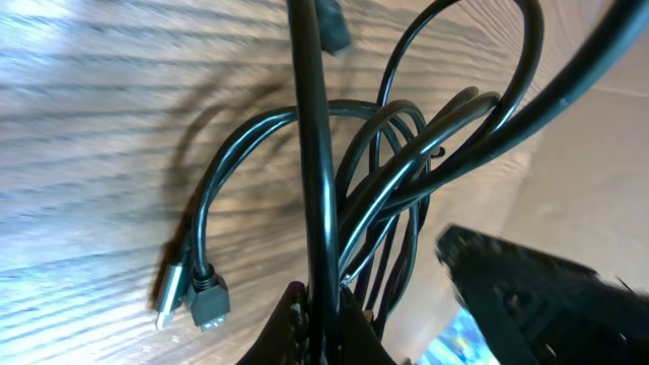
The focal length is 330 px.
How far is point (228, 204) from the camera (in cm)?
14.2
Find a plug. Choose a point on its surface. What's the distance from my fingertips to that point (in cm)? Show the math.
Where the fingertips would meet: at (322, 299), depth ~ 9.5 cm
Plug: at (208, 297), depth ~ 13.9 cm
Forward = object depth - fingertip depth = 13.9 - 9.5 = 4.4 cm
Right of the fingertips ~ -4.9 cm
Down from the fingertips ~ 1.5 cm
Distance = sqrt(forward**2 + right**2 + down**2) = sqrt(4.4**2 + (-4.9)**2 + 1.5**2) = 6.8 cm
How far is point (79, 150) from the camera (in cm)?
9.4
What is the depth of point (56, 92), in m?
0.085
